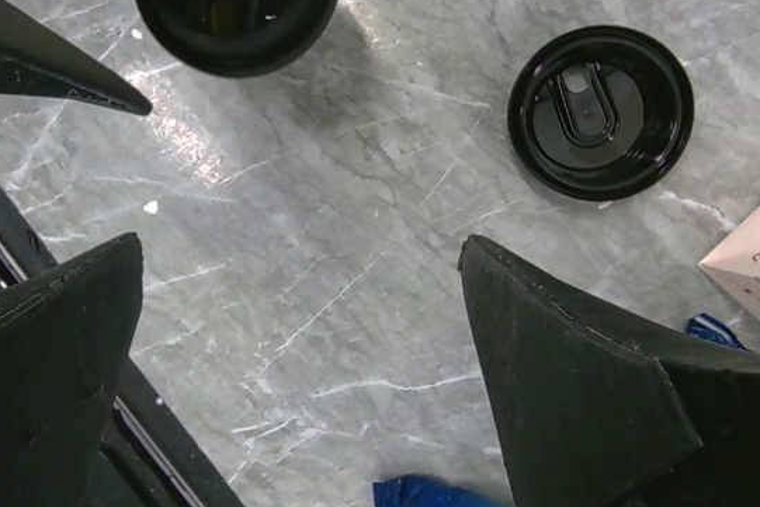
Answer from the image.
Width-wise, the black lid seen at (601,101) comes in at 0.09 m.
